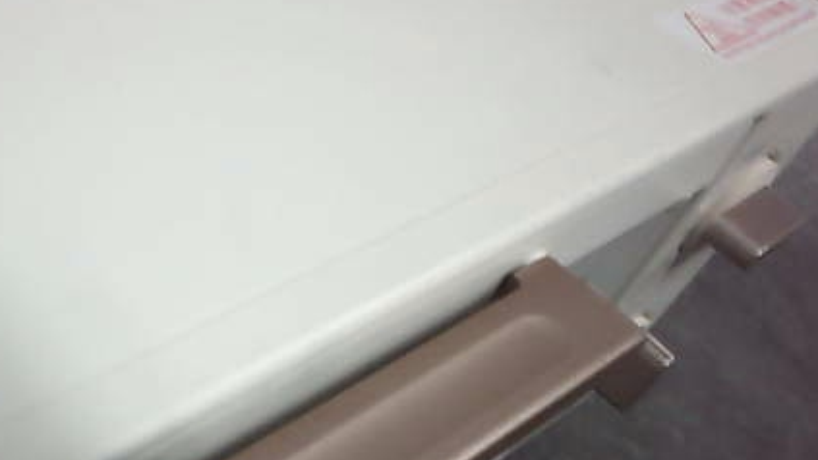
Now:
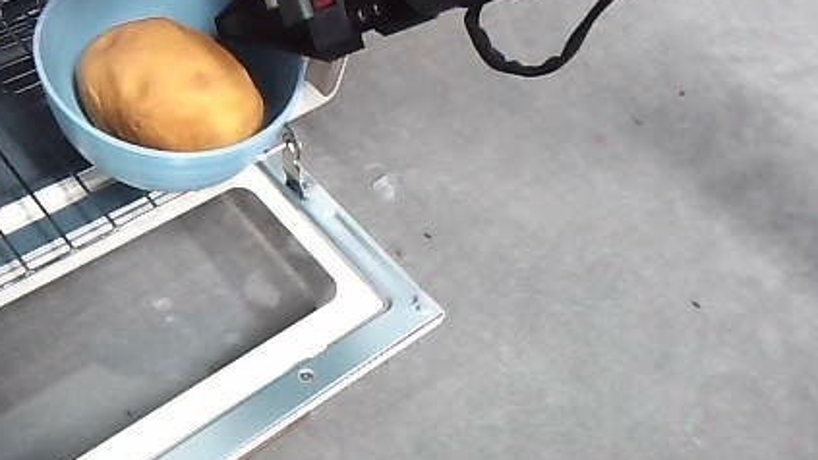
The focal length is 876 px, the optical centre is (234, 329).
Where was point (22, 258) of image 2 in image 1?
out of view
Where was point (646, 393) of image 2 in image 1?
out of view
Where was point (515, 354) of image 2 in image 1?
out of view
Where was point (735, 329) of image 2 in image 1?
out of view
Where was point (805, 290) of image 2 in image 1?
out of view
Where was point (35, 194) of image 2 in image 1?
out of view
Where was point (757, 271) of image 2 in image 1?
out of view
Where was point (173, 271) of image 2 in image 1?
out of view
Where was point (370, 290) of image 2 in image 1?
out of view
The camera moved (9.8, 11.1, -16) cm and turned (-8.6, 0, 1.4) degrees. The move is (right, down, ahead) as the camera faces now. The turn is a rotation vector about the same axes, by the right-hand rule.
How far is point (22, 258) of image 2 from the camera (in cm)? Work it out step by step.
In image 1: out of view, so can't triangulate
Depth by eye ≈ 42.9 cm
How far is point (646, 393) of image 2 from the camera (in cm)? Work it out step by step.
In image 1: out of view, so can't triangulate
Depth by eye ≈ 49.9 cm
